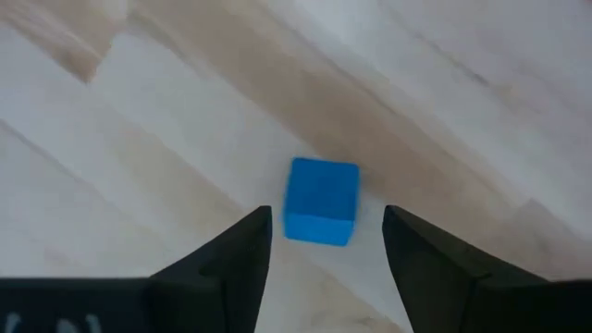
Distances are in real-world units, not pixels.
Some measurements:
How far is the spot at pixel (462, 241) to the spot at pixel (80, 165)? 18.0 cm
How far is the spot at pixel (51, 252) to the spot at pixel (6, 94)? 9.0 cm
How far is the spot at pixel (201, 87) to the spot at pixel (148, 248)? 9.2 cm
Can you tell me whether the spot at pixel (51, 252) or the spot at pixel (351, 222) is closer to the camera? The spot at pixel (351, 222)
